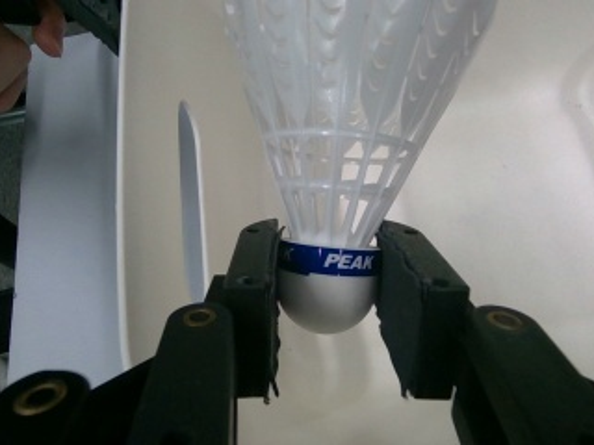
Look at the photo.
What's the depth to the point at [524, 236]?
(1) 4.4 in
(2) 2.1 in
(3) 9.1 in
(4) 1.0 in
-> 3
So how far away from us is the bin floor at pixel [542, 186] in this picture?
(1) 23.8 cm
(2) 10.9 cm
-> 1
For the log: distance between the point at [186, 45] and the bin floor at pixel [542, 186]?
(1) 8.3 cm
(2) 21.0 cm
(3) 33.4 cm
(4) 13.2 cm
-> 2
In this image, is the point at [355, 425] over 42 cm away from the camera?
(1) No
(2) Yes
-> 1
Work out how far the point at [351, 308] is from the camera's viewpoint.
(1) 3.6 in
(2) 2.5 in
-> 1
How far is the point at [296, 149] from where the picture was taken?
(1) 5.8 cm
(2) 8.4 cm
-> 2
